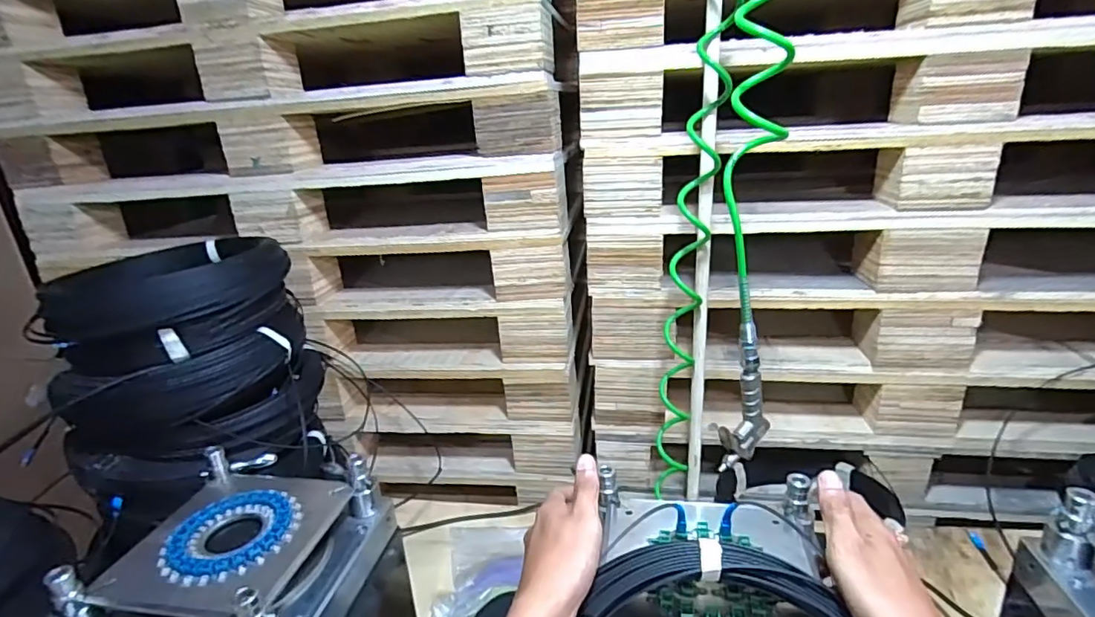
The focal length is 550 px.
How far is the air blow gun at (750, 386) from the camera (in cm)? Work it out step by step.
Endpoints: (753, 321), (719, 471)
Actual span ≈ 18.6 cm
Span in pixels = √((753 - 719)² + (471 - 321)²) = 154 px
Distance from the camera = focal length × actual span / span in pixels = 550 × 18.6 / 154 = 66.4 cm
